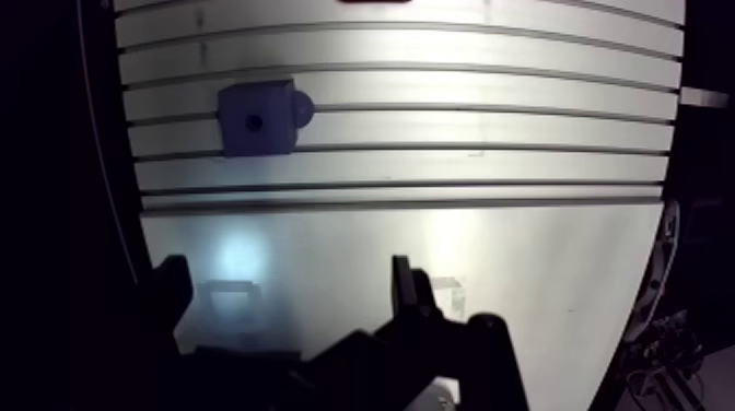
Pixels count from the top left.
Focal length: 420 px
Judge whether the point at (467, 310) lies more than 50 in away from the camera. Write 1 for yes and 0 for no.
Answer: 0
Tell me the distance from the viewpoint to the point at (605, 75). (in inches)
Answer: About 18.8 in
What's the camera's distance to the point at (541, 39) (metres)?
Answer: About 0.459 m
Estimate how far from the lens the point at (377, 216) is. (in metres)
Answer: About 0.547 m
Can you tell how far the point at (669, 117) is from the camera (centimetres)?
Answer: About 49.8 cm
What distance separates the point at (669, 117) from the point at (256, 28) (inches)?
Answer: About 23.6 in
